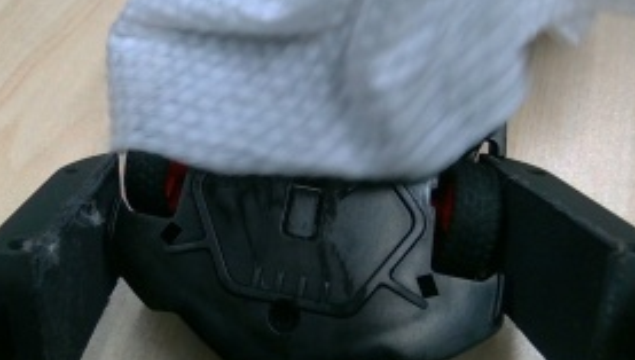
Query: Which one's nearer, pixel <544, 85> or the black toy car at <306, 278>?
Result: the black toy car at <306, 278>
